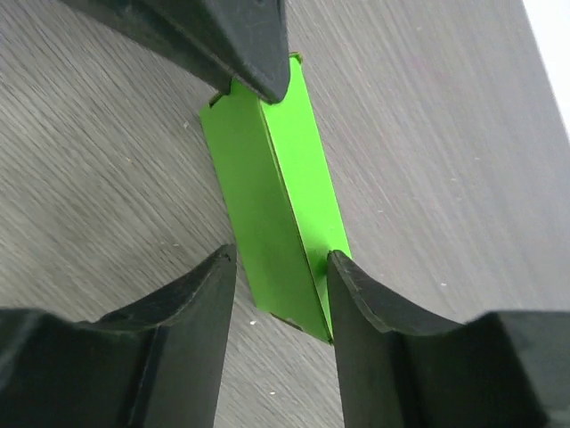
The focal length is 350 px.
Would you say the thin green card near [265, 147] is less than 2cm from the gripper's fingertips? Reply YES or NO.
NO

